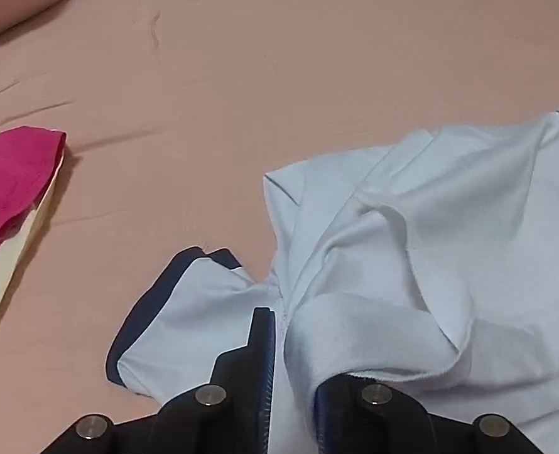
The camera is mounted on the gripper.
d(the point at (440, 322), the point at (483, 56)) (metres): 0.325
foreground pick, the point at (483, 56) vs the point at (226, 136): point at (226, 136)
closer: the point at (382, 107) or the point at (440, 322): point at (440, 322)
depth at the point at (183, 162) (metres): 0.281
depth of the point at (23, 211) (metres): 0.255
estimated depth of the point at (140, 144) (metres): 0.298
